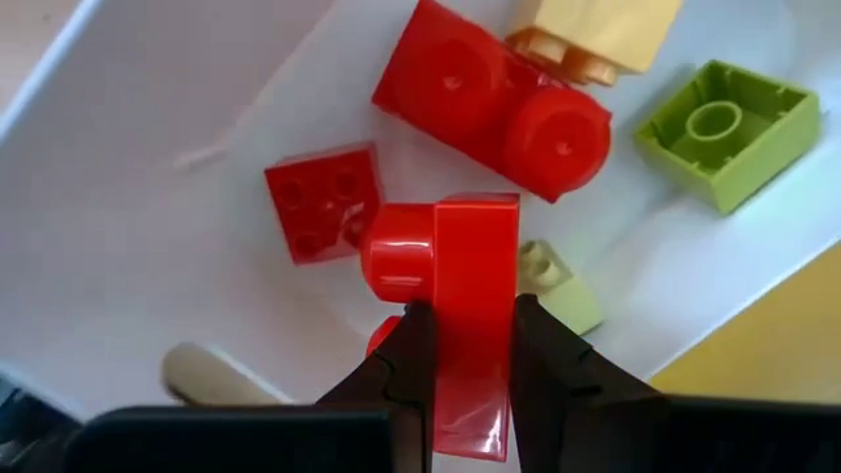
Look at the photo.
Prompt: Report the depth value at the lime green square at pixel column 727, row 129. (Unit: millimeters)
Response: Approx. 122 mm.

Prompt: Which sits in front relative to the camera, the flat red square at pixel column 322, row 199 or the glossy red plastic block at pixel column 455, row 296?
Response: The glossy red plastic block.

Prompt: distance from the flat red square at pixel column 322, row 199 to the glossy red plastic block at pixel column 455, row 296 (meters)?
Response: Approx. 0.056 m.

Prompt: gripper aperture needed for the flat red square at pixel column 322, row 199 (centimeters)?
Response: Approx. 3.2 cm.

